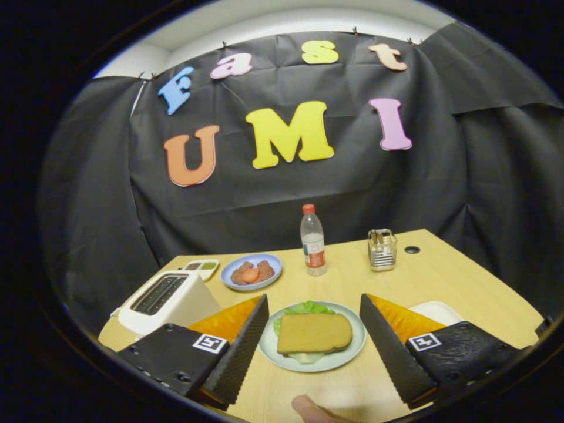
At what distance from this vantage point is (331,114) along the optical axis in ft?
2.342

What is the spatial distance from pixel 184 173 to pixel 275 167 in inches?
18.04

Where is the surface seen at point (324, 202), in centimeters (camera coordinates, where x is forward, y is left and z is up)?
(79.3, -17.8, 4.5)

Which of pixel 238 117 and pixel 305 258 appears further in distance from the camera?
pixel 238 117

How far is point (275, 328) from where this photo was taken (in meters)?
0.301

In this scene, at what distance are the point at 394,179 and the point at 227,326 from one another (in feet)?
2.871

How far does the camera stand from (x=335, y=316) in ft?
0.862

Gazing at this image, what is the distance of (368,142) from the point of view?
71.3 centimetres

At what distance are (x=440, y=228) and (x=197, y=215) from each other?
1.227 m

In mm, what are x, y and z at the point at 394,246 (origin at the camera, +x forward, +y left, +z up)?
(422, -289, -106)

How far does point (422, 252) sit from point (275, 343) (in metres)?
0.523

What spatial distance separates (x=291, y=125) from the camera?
748mm

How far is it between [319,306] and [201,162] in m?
0.816

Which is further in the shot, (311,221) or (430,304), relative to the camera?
(311,221)

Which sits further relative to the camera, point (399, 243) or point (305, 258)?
point (399, 243)

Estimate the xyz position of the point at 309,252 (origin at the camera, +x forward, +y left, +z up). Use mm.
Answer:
(489, -72, -126)

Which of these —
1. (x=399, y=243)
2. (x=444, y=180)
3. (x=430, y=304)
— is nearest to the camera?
(x=430, y=304)

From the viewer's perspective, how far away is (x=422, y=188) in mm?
712

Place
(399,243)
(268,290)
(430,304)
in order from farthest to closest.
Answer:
(399,243) → (268,290) → (430,304)

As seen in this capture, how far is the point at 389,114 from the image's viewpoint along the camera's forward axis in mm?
658

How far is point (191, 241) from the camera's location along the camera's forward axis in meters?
0.869

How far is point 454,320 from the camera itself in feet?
0.570

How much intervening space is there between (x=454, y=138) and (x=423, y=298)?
2.994 feet
